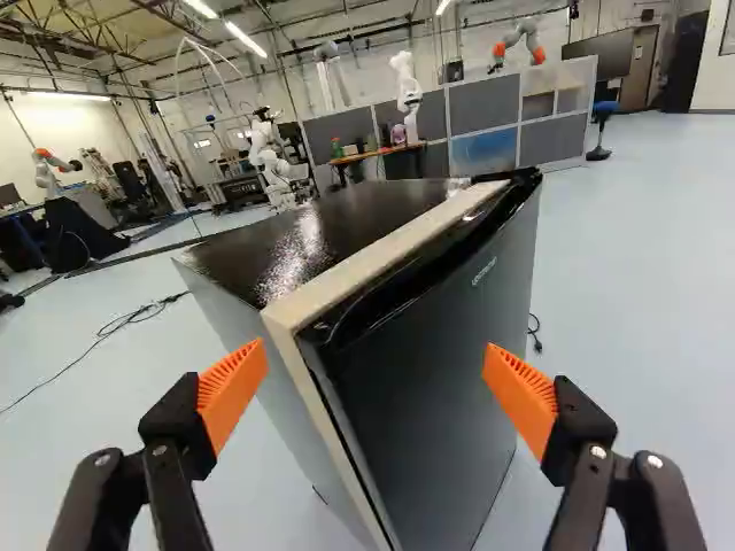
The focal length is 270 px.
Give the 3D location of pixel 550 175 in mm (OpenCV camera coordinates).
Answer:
(2147, -1441, 3419)

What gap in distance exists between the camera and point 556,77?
3.006m

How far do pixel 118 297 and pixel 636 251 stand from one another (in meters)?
4.122

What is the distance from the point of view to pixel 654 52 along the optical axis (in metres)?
5.894

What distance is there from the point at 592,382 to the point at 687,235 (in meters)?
1.505

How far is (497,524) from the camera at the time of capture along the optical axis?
0.662m

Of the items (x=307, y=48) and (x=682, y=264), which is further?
(x=307, y=48)

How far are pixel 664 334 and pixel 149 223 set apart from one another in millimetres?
8194

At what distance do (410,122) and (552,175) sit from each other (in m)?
2.002

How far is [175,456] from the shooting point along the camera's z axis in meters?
0.099

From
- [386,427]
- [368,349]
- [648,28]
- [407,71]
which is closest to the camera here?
[368,349]

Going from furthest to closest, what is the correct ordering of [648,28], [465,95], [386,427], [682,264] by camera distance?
[648,28] > [465,95] > [682,264] > [386,427]

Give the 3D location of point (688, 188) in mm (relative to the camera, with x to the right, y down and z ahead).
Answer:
(2635, -863, 2248)

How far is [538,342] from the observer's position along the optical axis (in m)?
1.156

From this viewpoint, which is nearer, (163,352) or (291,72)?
(163,352)

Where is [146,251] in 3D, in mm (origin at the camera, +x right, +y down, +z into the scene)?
(-3392, -545, 3917)

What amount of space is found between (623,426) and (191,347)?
2.008 meters

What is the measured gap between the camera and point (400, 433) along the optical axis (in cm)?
27.6

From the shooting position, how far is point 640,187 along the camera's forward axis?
2.467 metres

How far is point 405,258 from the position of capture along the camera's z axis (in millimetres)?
266

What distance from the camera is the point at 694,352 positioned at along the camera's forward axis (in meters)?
0.967

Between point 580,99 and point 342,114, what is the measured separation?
2747mm

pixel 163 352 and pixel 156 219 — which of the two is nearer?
pixel 163 352
